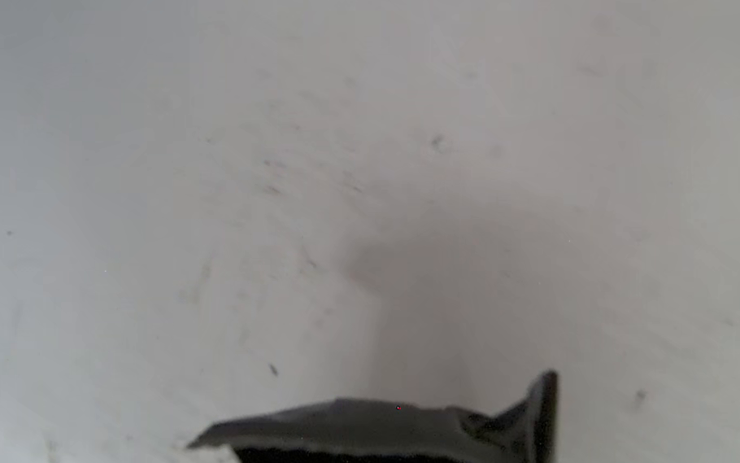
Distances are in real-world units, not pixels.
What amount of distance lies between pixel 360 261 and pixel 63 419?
68 millimetres

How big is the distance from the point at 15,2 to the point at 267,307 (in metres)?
0.073

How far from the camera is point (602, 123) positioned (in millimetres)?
103

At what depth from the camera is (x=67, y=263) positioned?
11.2 cm

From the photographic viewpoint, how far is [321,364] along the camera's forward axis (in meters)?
0.109

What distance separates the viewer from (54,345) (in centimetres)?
11.3

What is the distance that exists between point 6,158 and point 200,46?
0.143 ft

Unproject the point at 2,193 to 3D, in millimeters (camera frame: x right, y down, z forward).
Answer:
(-72, -7, 113)

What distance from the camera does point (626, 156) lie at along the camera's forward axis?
4.03 inches

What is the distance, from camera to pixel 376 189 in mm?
107

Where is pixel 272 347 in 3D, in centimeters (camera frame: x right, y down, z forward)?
(-1.9, 2.2, 10.9)

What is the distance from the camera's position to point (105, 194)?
111 mm

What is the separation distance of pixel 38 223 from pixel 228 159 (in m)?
0.040

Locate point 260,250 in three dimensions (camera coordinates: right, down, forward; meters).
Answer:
(-0.021, 0.004, 0.109)

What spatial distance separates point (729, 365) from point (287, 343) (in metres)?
0.087

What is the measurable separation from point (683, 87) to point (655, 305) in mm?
39

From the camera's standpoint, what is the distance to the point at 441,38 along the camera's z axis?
10.6 centimetres

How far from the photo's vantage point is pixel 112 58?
0.365ft
